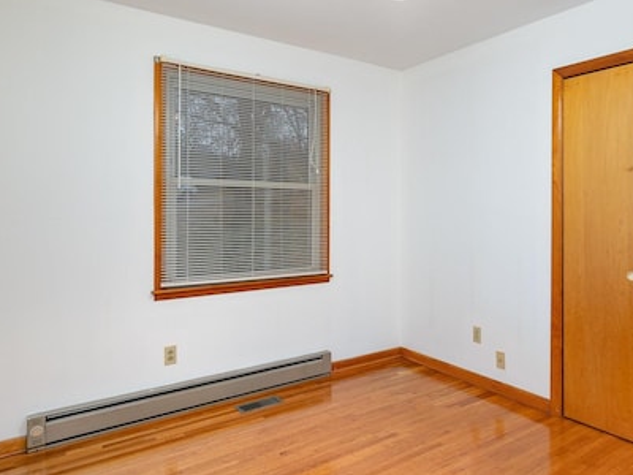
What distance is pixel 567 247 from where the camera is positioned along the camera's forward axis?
2.86 m

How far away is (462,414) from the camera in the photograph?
3.06 m

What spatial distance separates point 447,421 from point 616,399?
0.97m

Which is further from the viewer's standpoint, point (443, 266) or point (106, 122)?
point (443, 266)

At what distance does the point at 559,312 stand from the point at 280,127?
7.40 ft

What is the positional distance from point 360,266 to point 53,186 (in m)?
2.22

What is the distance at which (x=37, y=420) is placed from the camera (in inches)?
110

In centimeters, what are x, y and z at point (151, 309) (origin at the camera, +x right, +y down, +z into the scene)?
(-100, 43, 315)

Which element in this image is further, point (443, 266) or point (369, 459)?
point (443, 266)

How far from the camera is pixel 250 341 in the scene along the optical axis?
3510 millimetres

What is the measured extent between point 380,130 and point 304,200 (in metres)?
0.96

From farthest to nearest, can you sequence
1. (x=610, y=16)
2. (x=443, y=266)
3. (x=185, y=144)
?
(x=443, y=266) > (x=185, y=144) > (x=610, y=16)

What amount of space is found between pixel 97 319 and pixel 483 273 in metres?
2.51

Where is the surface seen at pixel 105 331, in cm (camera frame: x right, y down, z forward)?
(-121, 54, 302)

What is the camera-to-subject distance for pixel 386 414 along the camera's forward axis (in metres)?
3.11

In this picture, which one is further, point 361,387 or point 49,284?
point 361,387

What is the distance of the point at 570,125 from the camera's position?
2.80 m

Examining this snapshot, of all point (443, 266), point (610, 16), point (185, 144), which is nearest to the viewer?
point (610, 16)

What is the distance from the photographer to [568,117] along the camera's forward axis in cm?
281

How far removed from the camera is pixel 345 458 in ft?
8.51

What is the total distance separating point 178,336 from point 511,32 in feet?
9.75

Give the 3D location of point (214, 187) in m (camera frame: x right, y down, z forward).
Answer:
(-0.66, -0.34, 3.29)

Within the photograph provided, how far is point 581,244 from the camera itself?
2779 millimetres
